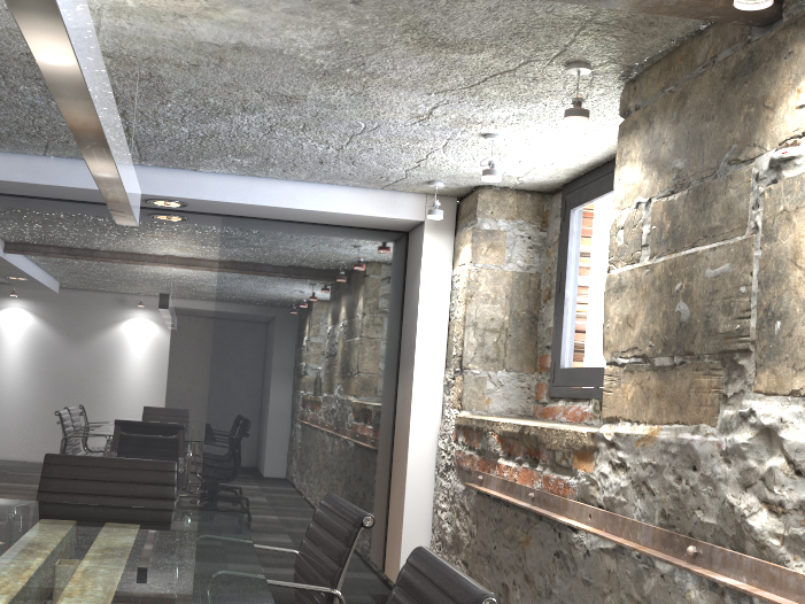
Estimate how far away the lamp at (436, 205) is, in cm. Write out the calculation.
Endpoints: (436, 180), (434, 220)
True size ≈ 19.0 cm
Apparent size = sqrt((436 - 434)^2 + (220 - 180)^2) = 40 px
Focal length ≈ 1020 px
Distance = focal length * true size / apparent size = 1020 * 19.0 / 40 = 484.5 cm
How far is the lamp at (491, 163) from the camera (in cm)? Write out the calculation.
Endpoints: (490, 131), (490, 183)
True size ≈ 19.6 cm
Apparent size = 183 - 131 = 52 px
Distance = focal length * true size / apparent size = 1020 * 19.6 / 52 = 384.5 cm
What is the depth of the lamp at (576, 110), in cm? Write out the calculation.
Endpoints: (578, 59), (576, 129)
True size ≈ 20.7 cm
Apparent size = sqrt((578 - 576)^2 + (129 - 59)^2) = 70 px
Distance = focal length * true size / apparent size = 1020 * 20.7 / 70 = 301.6 cm
